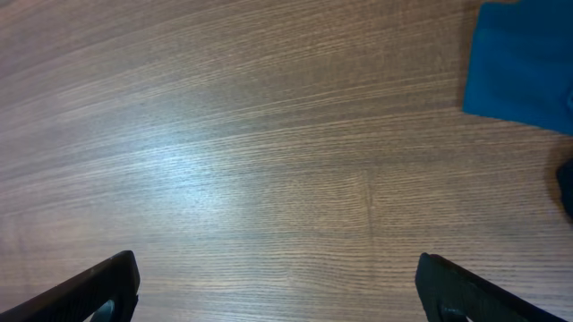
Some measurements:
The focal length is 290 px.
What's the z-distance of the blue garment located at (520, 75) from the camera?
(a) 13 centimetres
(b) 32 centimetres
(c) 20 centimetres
c
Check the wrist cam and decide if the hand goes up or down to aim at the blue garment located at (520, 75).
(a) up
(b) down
a
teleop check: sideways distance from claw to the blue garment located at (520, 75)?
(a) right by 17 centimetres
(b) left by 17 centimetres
a
